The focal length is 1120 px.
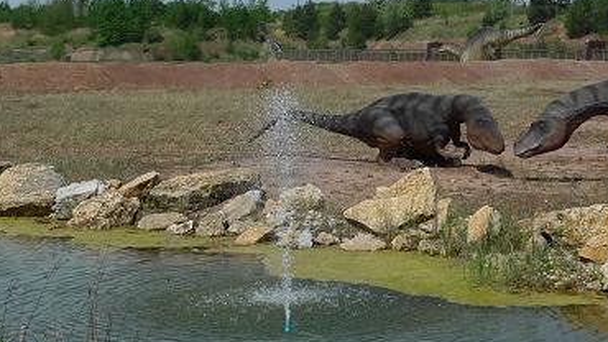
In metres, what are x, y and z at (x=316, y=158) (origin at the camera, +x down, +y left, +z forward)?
(-0.18, -0.18, 16.10)

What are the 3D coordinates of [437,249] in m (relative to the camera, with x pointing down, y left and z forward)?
(0.72, -1.25, 10.48)

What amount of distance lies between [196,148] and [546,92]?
1871 centimetres

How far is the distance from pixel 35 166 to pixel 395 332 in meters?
6.93

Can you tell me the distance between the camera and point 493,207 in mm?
11536

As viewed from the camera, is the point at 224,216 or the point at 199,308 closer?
the point at 199,308

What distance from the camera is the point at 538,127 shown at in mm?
13487

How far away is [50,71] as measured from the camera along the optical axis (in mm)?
40223

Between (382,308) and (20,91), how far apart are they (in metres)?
30.5

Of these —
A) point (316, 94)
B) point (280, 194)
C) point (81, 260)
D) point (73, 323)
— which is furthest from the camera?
point (316, 94)

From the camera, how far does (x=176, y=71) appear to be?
141ft

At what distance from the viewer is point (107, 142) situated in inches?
782

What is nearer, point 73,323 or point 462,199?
point 73,323

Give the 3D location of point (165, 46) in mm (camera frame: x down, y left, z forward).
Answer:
(-7066, 7896, 64107)

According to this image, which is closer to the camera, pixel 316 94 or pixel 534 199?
pixel 534 199

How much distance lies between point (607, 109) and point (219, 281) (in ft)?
19.2

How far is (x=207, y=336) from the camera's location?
26.1 ft

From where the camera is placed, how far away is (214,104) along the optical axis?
1176 inches

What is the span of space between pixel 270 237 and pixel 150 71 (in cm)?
3211

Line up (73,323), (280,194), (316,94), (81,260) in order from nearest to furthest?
(73,323) → (81,260) → (280,194) → (316,94)

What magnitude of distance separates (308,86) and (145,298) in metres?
32.2

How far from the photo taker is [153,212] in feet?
40.6

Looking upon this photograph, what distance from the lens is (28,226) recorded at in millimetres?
12448
